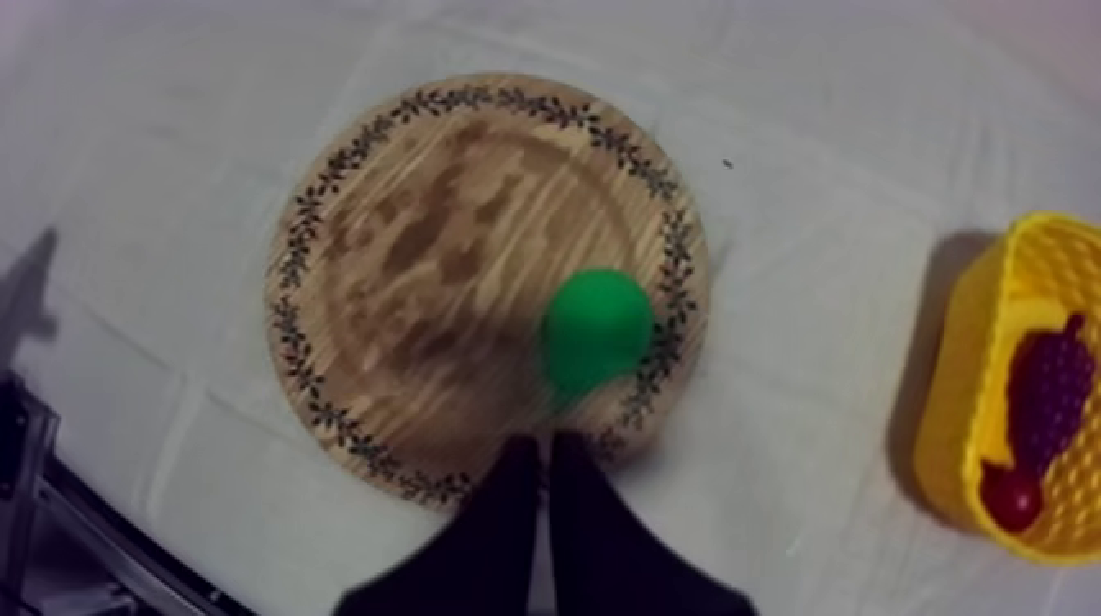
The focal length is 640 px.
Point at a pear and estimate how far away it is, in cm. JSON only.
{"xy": [593, 328], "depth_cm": 35.9}
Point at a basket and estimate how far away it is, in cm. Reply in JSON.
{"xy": [959, 385], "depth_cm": 32.8}
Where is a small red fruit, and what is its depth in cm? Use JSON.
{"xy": [1011, 495], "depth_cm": 35.1}
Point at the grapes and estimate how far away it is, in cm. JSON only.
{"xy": [1049, 385], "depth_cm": 35.7}
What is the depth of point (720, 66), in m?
0.450
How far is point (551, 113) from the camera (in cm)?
43.4
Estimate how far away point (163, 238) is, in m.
0.433
